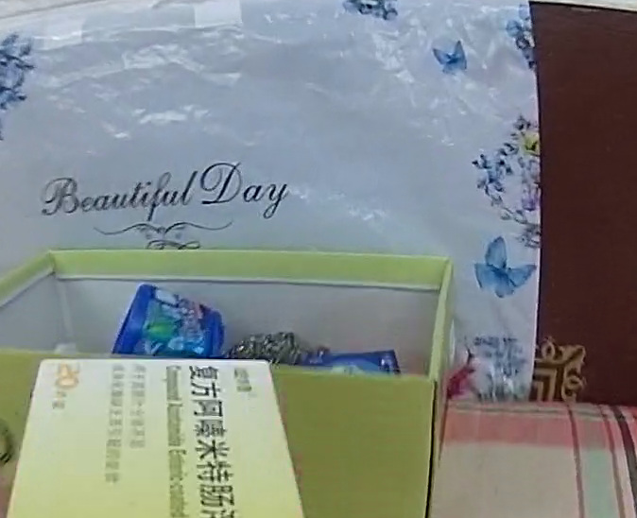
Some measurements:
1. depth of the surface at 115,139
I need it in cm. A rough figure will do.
44 centimetres
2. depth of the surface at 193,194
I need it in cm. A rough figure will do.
44 centimetres
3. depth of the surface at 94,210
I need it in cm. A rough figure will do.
46 centimetres
